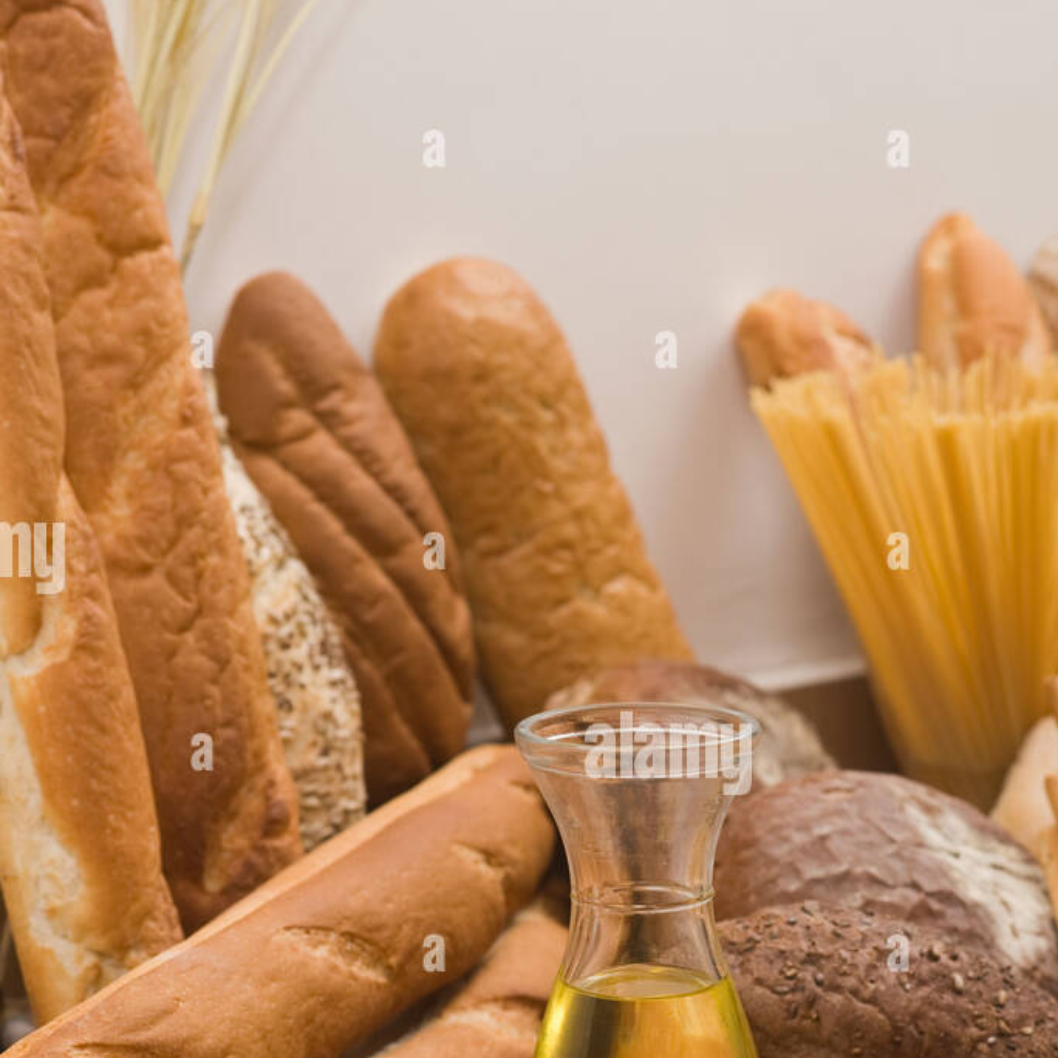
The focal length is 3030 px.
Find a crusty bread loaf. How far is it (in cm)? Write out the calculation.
Position in the image: (351, 518)
Endpoints: (257, 279), (450, 755)
Apparent size = sqrt((450 - 257)^2 + (755 - 279)^2) = 514 px
Actual size: about 24.0 cm
Depth = focal length * actual size / apparent size = 3030 * 24.0 / 514 = 141.5 cm
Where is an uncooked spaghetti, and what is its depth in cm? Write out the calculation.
Position in the image: (981, 532)
Endpoints: (921, 777), (1020, 364)
Apparent size = sqrt((1020 - 921)^2 + (777 - 364)^2) = 425 px
Actual size: about 21.3 cm
Depth = focal length * actual size / apparent size = 3030 * 21.3 / 425 = 151.9 cm
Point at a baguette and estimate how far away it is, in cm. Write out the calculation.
Position in the image: (518, 483)
Endpoints: (438, 268), (593, 667)
Apparent size = sqrt((593 - 438)^2 + (667 - 268)^2) = 428 px
Actual size: about 21.1 cm
Depth = focal length * actual size / apparent size = 3030 * 21.1 / 428 = 149.4 cm
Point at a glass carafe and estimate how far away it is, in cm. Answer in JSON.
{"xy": [642, 1047], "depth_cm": 101.5}
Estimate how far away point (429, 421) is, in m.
1.467
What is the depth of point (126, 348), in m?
1.264
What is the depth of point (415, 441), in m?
1.476
